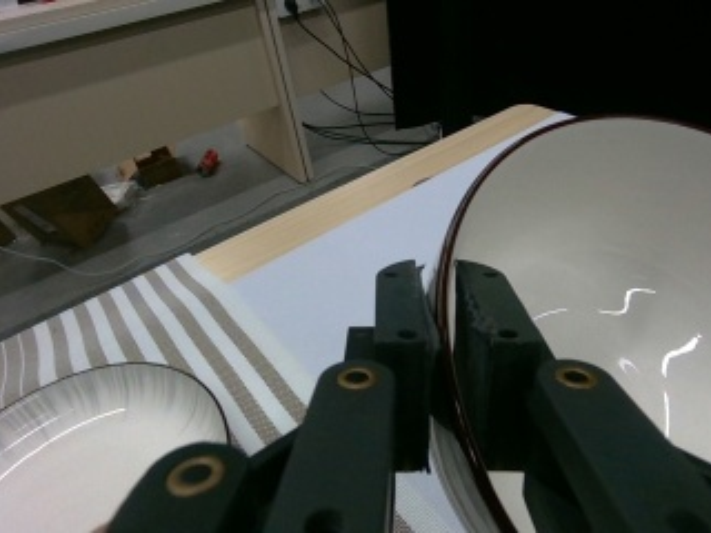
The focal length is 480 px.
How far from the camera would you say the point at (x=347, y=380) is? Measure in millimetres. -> 66 millimetres.
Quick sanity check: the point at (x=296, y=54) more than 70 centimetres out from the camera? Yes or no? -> Yes.
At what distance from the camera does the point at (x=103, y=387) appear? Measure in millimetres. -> 331 millimetres.
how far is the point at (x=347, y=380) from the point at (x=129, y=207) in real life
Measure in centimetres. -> 212.1 centimetres.
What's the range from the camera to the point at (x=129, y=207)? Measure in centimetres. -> 197.8 centimetres.
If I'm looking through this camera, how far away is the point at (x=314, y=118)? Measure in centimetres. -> 237.6 centimetres.
